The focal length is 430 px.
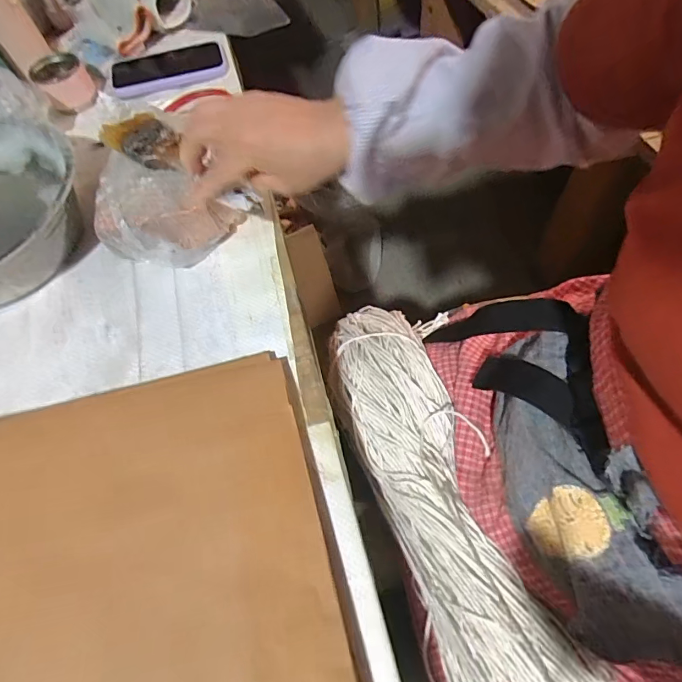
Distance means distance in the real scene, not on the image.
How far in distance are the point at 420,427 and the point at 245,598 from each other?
0.646 feet

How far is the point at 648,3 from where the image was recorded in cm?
23.5

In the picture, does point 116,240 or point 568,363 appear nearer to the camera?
point 568,363

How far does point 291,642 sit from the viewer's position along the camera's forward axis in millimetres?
249

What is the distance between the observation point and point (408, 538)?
376 mm

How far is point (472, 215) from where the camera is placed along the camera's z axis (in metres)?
1.105

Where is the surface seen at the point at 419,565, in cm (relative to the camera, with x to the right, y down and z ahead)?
(6.7, 19.1, 36.6)

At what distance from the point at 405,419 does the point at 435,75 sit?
27.8 cm

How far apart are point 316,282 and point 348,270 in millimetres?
104

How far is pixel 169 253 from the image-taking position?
0.412m

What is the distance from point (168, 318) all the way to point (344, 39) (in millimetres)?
1835

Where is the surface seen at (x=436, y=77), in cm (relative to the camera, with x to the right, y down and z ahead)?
(7.0, -19.3, 31.5)

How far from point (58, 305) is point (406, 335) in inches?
13.65

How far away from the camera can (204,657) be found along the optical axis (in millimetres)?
245

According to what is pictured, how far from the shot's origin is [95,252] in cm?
44.2

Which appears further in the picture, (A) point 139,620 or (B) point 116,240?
(B) point 116,240

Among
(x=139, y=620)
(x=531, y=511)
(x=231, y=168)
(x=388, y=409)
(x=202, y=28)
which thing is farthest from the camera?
(x=202, y=28)

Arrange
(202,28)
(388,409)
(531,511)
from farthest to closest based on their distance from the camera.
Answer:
1. (202,28)
2. (388,409)
3. (531,511)

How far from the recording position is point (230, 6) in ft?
2.098

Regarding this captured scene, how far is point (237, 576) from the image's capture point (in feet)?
0.879

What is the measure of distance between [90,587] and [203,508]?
7.7cm

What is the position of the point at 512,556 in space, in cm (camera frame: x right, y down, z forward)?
(12.7, 15.9, 31.7)

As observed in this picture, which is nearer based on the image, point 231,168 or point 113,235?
point 231,168
